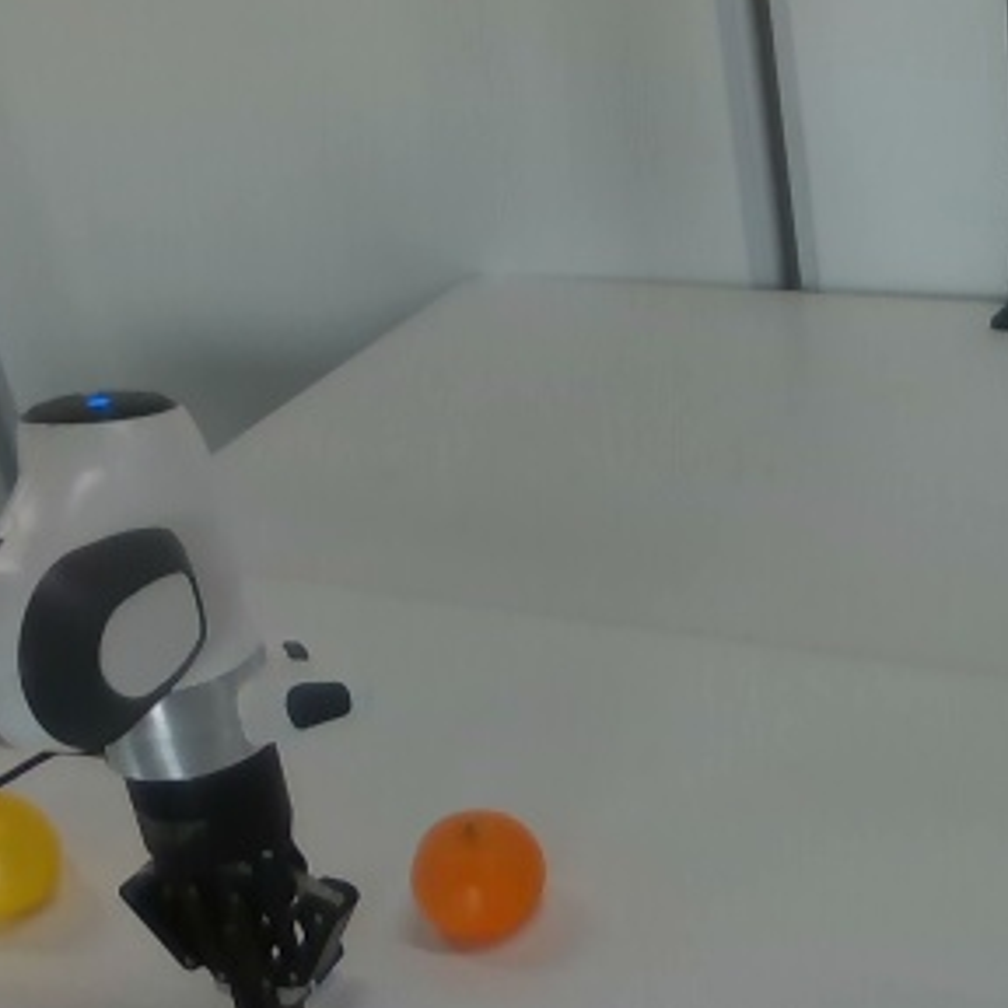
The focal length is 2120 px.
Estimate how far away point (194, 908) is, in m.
1.091
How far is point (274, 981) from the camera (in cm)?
110.7
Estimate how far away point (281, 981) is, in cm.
111.0
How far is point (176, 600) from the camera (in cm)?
94.0
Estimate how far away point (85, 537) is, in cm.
91.3
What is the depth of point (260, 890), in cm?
107.6
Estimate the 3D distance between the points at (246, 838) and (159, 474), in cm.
19.4
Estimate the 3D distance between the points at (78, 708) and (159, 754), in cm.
11.1
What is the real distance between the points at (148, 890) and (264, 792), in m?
0.109
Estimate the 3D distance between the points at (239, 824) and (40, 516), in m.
0.198
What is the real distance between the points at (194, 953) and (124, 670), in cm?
25.3
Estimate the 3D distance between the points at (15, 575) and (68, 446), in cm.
7.4
